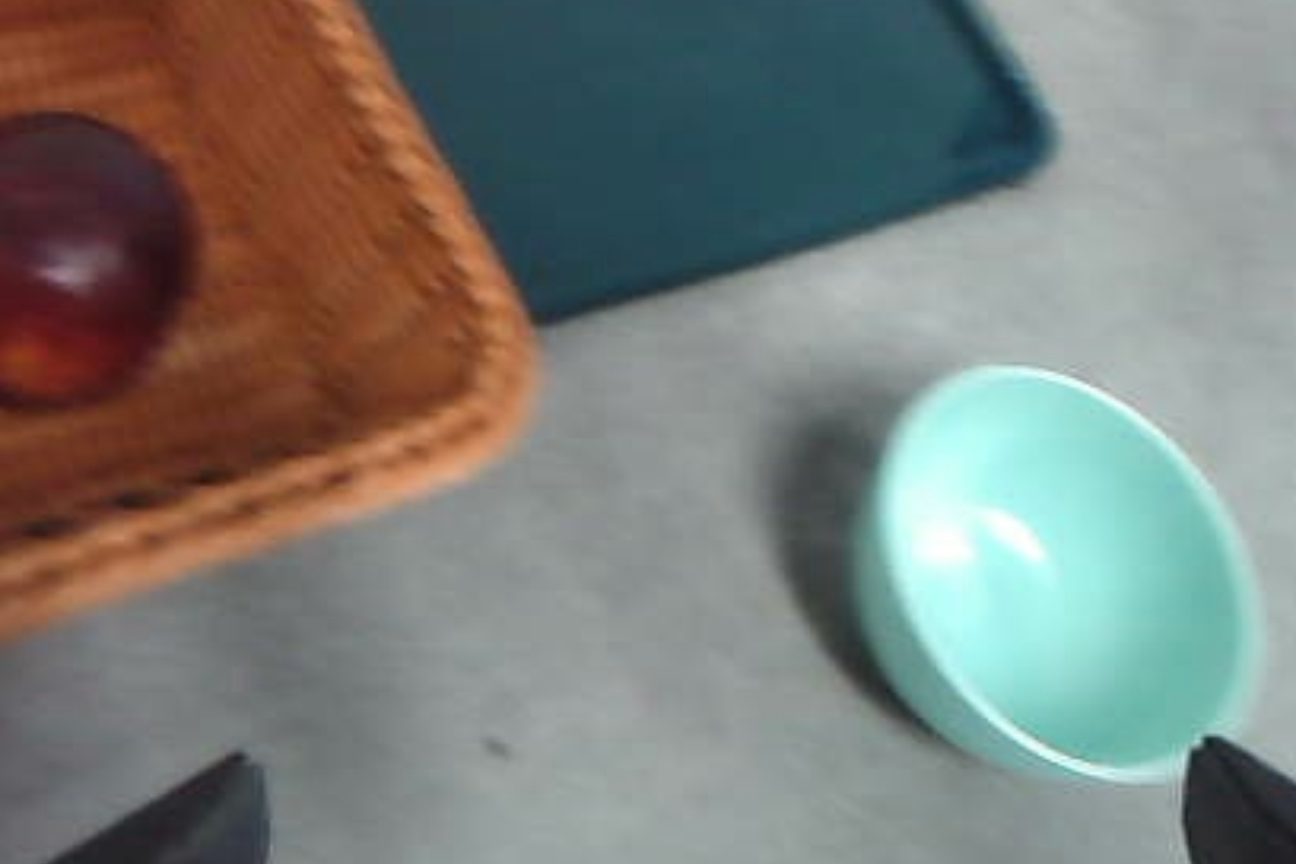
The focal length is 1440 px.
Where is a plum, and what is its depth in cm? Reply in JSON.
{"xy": [46, 262], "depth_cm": 30.5}
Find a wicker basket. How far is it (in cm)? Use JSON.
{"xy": [341, 214], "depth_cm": 36.9}
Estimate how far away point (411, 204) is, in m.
0.35
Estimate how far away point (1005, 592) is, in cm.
45.4
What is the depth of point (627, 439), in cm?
42.3
